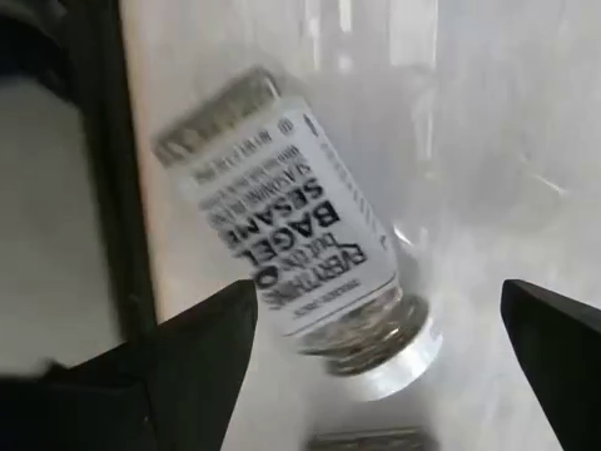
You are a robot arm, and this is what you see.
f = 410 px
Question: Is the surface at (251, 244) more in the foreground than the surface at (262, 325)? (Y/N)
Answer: Y.

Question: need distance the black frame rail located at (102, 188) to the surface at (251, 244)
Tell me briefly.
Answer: That's roughly 8.7 cm.

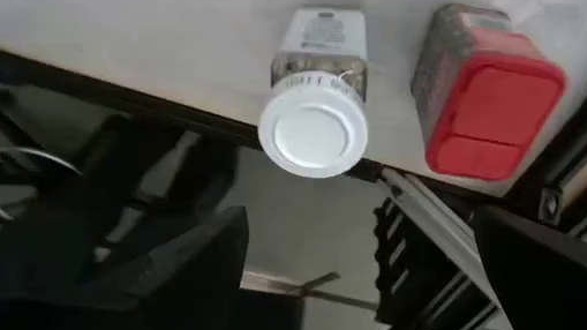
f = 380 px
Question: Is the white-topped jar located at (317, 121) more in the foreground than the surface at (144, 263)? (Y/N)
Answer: N.

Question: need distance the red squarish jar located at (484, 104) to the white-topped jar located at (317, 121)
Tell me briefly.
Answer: That's roughly 7.7 cm.

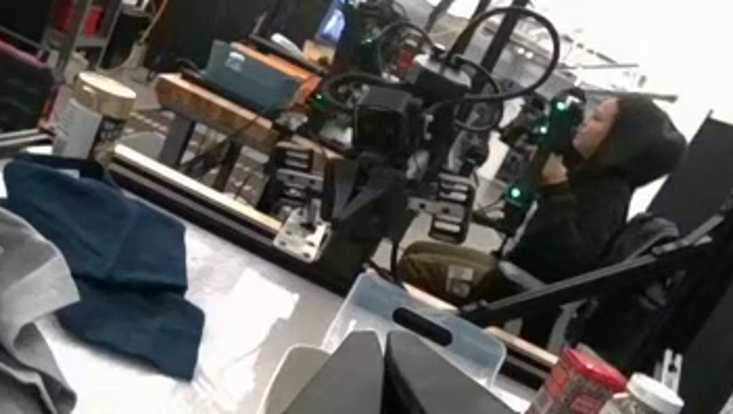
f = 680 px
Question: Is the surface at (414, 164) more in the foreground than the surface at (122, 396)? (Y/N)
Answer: N.

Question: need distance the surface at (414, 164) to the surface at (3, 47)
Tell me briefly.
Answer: That's roughly 342.1 cm.

